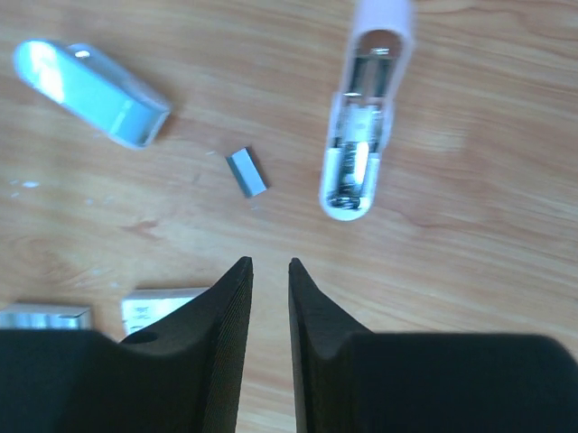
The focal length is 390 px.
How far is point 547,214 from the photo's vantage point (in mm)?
209

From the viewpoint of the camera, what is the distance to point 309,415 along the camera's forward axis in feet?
0.196

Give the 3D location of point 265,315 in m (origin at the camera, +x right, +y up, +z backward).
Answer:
(-0.015, -0.061, -0.240)

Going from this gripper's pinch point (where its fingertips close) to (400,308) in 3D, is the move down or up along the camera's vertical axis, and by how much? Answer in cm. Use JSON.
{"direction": "down", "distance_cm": 3.6}

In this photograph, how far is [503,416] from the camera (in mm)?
30

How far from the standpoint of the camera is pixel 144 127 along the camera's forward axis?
0.637 ft

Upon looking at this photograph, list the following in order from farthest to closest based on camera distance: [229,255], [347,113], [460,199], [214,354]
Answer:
[229,255] → [460,199] → [347,113] → [214,354]

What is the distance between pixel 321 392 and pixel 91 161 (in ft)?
0.728

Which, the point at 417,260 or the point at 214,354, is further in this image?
the point at 417,260

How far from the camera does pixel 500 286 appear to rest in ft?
0.724

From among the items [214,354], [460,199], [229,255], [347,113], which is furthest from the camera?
[229,255]

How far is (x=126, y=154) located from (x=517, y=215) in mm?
221

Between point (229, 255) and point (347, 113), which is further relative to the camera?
point (229, 255)

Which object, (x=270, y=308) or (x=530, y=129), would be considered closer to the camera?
(x=530, y=129)

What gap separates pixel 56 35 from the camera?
0.691 ft

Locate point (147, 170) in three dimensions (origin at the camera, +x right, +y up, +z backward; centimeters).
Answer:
(-8.2, 2.7, -22.4)

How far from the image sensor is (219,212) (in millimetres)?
226

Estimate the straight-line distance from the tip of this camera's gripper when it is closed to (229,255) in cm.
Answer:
8.8

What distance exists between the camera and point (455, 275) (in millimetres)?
222

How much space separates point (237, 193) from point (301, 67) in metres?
0.077

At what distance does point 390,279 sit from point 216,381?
0.539 feet

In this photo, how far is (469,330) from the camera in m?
0.229

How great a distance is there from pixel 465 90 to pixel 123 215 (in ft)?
0.667

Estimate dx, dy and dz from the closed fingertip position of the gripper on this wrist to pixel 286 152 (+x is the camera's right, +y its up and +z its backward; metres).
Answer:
(0.006, 0.054, -0.065)

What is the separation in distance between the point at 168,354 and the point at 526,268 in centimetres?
22.3

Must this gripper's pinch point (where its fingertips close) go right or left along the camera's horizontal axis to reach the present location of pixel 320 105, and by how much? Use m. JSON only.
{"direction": "right", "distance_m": 0.024}

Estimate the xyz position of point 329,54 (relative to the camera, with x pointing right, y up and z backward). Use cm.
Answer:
(2.1, 8.4, -20.0)
